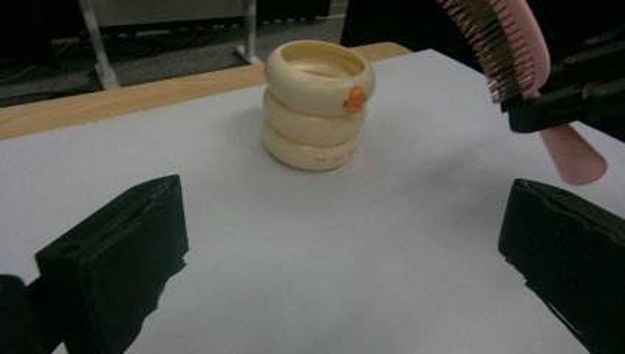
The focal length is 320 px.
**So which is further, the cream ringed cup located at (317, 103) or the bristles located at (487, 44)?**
The cream ringed cup.

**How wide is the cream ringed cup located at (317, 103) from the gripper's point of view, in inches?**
3.7 in.

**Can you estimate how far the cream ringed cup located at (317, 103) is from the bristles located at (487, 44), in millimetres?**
128 mm.

